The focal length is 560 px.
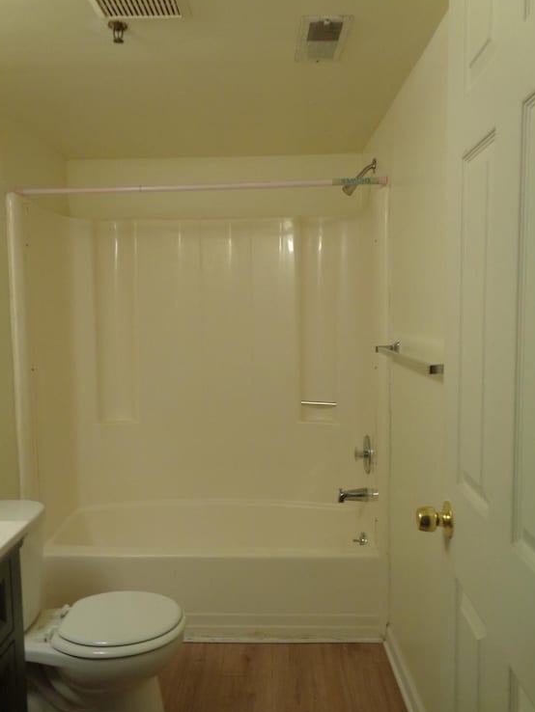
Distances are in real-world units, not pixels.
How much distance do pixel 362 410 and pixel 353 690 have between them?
1.31 metres

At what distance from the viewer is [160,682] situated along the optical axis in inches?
82.4

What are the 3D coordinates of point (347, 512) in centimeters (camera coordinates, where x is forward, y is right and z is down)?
(287, 41, 80)

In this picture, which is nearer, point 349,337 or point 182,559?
point 182,559

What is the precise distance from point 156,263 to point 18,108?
1.03m

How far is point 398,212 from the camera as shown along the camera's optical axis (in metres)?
2.17

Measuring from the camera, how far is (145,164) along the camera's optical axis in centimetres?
301

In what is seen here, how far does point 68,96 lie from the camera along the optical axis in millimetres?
2090

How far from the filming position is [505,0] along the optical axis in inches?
33.1

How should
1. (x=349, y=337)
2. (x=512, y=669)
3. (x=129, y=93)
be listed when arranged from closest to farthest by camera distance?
(x=512, y=669), (x=129, y=93), (x=349, y=337)

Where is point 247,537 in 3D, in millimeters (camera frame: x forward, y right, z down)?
(3003, -107, 979)

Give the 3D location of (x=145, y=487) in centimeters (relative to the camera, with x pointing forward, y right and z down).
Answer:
(307, -67, 73)

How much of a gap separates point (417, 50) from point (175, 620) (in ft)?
6.35

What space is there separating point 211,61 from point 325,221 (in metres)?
1.30

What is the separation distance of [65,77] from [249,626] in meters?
2.22

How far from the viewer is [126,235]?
3027 mm

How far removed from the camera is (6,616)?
4.39 ft

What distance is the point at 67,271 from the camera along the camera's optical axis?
2.96 meters

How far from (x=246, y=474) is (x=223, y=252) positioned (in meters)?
1.21

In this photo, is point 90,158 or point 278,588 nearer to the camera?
point 278,588

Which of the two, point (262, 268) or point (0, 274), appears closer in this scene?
point (0, 274)

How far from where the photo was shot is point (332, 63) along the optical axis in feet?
6.04

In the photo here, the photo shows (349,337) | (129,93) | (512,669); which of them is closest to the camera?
(512,669)
